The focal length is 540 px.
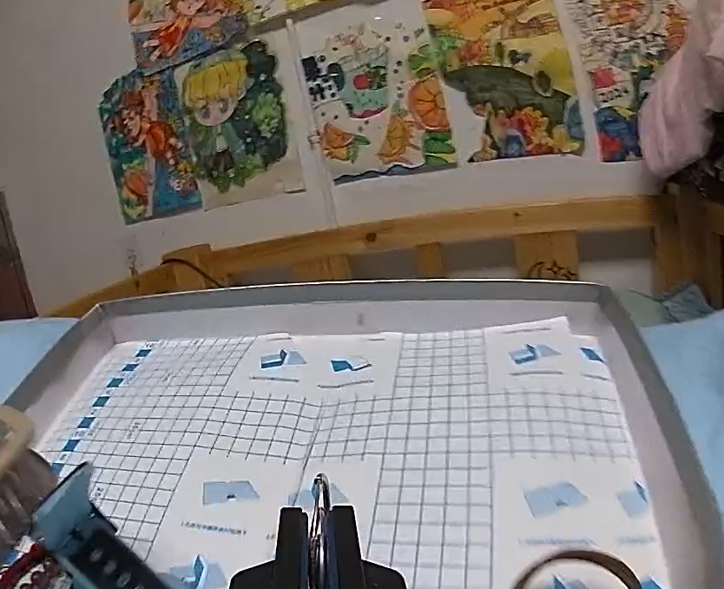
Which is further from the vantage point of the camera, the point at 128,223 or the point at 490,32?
the point at 128,223

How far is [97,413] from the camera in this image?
0.936 feet

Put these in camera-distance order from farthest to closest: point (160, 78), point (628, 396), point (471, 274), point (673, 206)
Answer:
1. point (160, 78)
2. point (471, 274)
3. point (673, 206)
4. point (628, 396)

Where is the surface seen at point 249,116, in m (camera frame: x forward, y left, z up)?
(1.088, 0.230, 0.387)

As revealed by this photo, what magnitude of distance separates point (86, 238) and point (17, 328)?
1044 millimetres

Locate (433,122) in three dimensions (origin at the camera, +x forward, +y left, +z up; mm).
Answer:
(993, -141, 334)

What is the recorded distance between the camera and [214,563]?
0.621 ft

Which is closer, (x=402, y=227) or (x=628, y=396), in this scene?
(x=628, y=396)

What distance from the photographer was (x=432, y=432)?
24.2 centimetres

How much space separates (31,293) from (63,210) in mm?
323

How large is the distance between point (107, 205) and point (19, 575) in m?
1.229

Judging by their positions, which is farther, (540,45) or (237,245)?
(237,245)

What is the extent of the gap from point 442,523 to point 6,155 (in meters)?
1.636

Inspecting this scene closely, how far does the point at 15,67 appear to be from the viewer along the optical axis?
1.216 meters

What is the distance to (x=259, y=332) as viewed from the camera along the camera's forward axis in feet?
1.113

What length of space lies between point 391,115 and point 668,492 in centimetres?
93.7

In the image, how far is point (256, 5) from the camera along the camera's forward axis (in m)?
1.011

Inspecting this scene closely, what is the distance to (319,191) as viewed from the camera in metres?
1.092

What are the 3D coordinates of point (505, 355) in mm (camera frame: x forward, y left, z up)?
(285, -79, -32)

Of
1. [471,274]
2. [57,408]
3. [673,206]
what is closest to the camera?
[57,408]

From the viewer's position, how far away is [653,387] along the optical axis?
218 millimetres

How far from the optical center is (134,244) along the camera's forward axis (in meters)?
1.255

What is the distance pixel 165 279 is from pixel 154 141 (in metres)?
0.344
